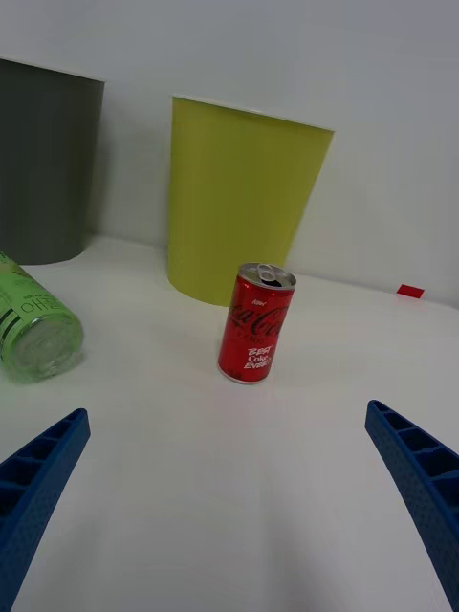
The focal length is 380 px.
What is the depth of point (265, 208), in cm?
42.3
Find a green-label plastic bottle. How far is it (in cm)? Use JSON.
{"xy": [31, 325], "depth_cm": 27.6}
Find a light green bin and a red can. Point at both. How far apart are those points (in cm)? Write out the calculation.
Light green bin: at (240, 206), depth ≈ 41.8 cm
Red can: at (254, 323), depth ≈ 32.2 cm
Gap in the image plane ≈ 12.7 cm
Depth gap = 41.8 - 32.2 = 9.6 cm
Distance = sqrt(gap in the image plane^2 + depth gap^2) = sqrt(12.7^2 + 9.6^2) = 15.9 cm
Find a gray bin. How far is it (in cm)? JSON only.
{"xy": [44, 163], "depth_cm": 42.8}
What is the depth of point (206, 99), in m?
0.523
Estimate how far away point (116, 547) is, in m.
0.208
